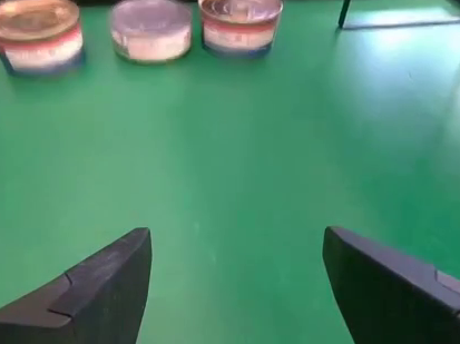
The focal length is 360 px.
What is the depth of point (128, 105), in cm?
32.1
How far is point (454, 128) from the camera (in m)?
0.314
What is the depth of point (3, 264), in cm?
21.2
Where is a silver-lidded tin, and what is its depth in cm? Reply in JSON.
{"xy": [150, 18], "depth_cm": 36.5}
